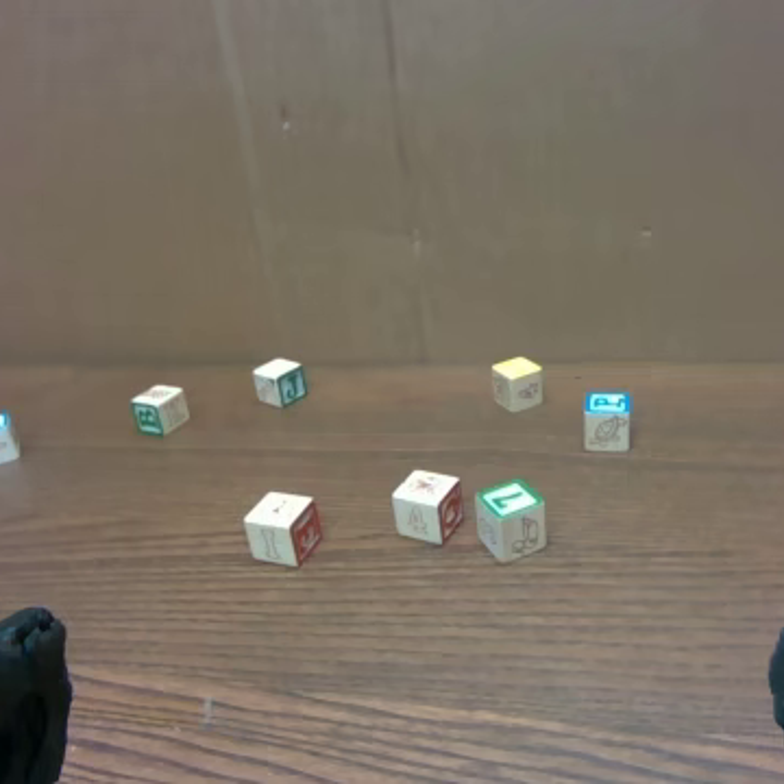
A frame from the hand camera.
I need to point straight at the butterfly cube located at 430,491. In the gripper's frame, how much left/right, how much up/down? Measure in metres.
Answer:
Go 0.005m to the left and 0.153m down.
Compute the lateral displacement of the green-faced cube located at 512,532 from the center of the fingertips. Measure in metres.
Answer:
It comes to 0.040m to the right.
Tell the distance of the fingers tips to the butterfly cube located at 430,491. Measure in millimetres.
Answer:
316mm.
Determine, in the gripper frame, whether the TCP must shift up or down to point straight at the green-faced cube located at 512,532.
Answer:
Move down.
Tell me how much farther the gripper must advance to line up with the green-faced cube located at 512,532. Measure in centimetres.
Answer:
24.6cm from the fingertips.
